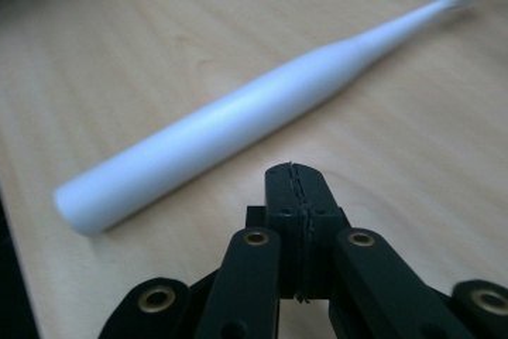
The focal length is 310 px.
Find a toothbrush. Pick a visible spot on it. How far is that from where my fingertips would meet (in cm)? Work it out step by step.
Where the fingertips would meet: pixel (288, 192), depth ~ 11.2 cm
Toothbrush: pixel (151, 167), depth ~ 13.1 cm
Ahead = object depth - fingertip depth = 13.1 - 11.2 = 1.9 cm
Right of the fingertips ~ -5.7 cm
Down from the fingertips ~ -0.9 cm
Distance = sqrt(ahead**2 + right**2 + down**2) = sqrt(1.9**2 + (-5.7)**2 + (-0.9)**2) = 6.1 cm
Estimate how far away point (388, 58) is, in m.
0.154
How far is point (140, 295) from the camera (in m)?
0.058
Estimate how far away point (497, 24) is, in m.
0.152
